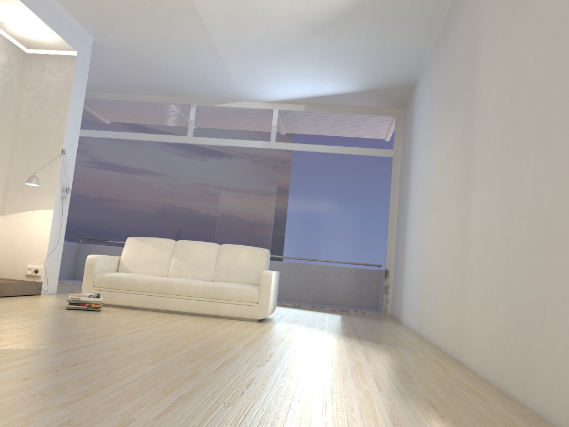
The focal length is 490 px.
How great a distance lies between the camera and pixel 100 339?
3338 millimetres

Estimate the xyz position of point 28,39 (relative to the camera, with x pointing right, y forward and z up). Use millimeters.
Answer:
(-3300, 6354, 2246)

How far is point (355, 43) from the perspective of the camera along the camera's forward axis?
6386 millimetres

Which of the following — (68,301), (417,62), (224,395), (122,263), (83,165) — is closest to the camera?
(224,395)

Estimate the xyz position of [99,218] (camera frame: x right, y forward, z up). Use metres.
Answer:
(-4.81, 12.82, -0.12)

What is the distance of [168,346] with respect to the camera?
332cm

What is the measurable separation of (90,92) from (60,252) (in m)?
3.92

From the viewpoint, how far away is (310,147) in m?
8.78

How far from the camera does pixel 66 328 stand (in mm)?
3710

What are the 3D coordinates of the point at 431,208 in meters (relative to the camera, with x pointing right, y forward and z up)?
(1.62, 5.44, 0.05)

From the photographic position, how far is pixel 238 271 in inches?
237

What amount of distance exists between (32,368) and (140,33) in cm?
538

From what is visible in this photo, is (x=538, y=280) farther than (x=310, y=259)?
No

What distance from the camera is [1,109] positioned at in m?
6.26

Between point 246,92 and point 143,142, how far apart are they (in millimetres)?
6015

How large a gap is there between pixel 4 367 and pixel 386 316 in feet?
21.7

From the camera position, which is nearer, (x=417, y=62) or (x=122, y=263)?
(x=122, y=263)

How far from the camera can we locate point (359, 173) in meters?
8.66

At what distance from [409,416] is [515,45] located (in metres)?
2.36

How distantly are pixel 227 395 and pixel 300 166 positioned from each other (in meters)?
6.80

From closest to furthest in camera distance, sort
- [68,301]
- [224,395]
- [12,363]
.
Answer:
[224,395], [12,363], [68,301]

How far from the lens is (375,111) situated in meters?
8.74

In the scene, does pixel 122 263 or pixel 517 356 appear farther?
pixel 122 263
